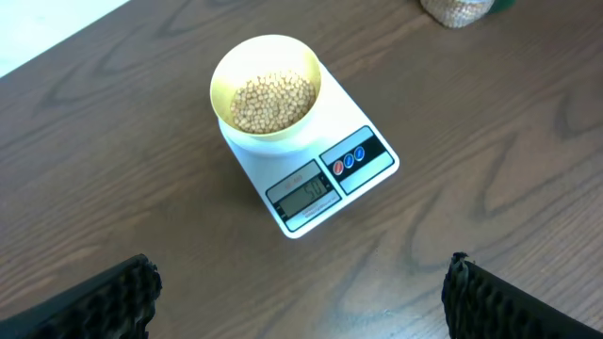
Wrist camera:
Report fingertip-to-white scale at (308, 180) range.
=> 0.246 metres from the fingertips.
Report fingertip-to-pale yellow bowl at (270, 53) range.
=> 0.300 metres from the fingertips.
